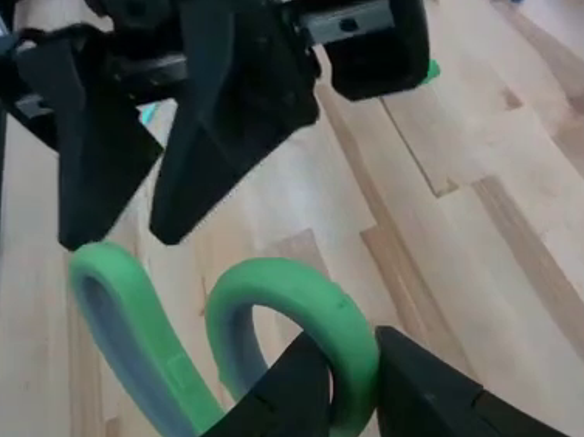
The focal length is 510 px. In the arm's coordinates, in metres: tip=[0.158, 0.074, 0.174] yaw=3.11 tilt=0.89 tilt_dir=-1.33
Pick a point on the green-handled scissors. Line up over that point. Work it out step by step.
Green-handled scissors: at (270, 281)
Spot straight below the gripper: (361, 345)
Gap right in the picture ≈ -0.011 m
Gap up in the picture ≈ 0.006 m
Picture right, in the arm's axes = (cos(yaw), sin(yaw)) = (cos(3.11), sin(3.11)) = (-1.000, 0.032)
Picture up, in the arm's axes = (-sin(yaw), cos(yaw)) = (-0.032, -1.000)
Move = gap right × picture right + gap up × picture up = -0.011 × (-1.000, 0.032) + 0.006 × (-0.032, -1.000) = (0.011, -0.006) m
Goal = tip + move = (0.158, 0.074) + (0.011, -0.006) = (0.169, 0.068) m
Length of the move = √(0.011² + (-0.006)²) = 0.013 m
Lined up before the move (within 0.02 m)? 0.013 < 0.02, so yes
